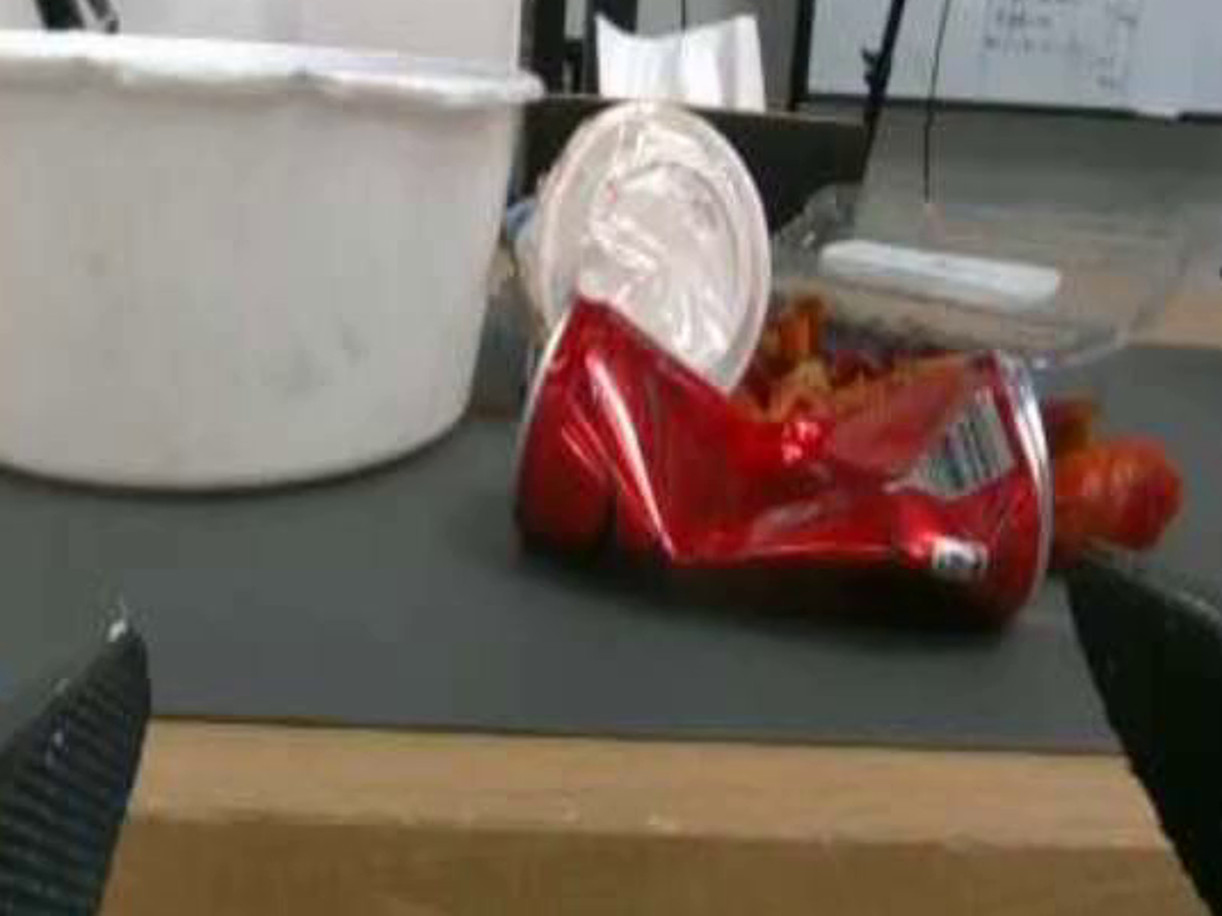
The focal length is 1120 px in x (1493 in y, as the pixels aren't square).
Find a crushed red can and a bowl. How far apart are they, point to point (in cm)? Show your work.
Crushed red can: pixel (914, 487), depth ≈ 26.7 cm
Bowl: pixel (190, 266), depth ≈ 29.4 cm
Gap across the image ≈ 18.7 cm
Depth gap = 29.4 - 26.7 = 2.7 cm
Distance = sqrt(gap across the image^2 + depth gap^2) = sqrt(18.7^2 + 2.7^2) = 18.9 cm
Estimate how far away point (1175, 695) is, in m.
0.100
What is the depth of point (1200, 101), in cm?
255.5
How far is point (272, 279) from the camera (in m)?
0.302
